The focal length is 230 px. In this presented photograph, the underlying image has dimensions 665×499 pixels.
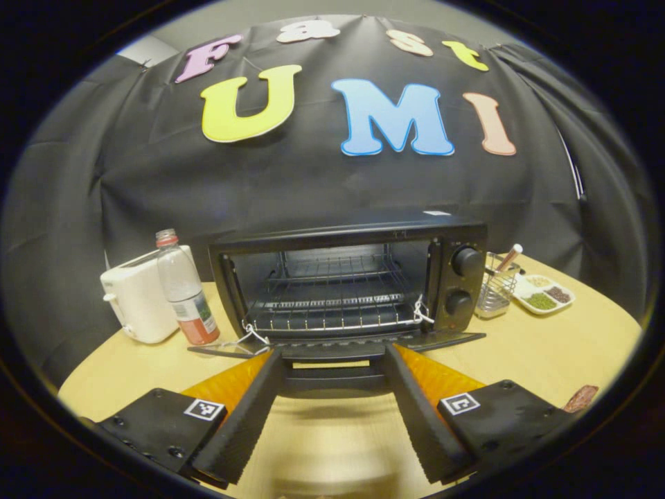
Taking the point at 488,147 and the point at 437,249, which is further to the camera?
the point at 488,147

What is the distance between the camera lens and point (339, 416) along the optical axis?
0.183 m

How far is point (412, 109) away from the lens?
1.759 feet

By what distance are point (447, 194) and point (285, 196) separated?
1.608 feet

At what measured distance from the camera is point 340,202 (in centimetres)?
61.4

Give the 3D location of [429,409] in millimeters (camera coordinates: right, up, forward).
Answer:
(42, -76, 63)

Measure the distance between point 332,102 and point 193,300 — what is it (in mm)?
682

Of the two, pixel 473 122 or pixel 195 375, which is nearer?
pixel 195 375

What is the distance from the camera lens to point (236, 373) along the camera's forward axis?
0.338 feet

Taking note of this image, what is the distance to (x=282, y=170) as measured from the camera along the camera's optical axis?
583 mm

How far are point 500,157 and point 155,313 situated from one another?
113.3 centimetres

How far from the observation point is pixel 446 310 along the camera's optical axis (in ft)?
0.879

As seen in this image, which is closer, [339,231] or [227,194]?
[339,231]

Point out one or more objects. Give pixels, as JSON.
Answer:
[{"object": "electric oven", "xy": [354, 276]}, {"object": "door handle", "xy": [334, 380]}]

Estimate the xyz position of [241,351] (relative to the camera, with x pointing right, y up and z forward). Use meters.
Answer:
(-0.155, -0.198, 0.319)

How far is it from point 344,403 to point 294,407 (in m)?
0.061

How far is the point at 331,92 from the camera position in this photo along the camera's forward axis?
1.724ft

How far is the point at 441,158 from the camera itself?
576 mm
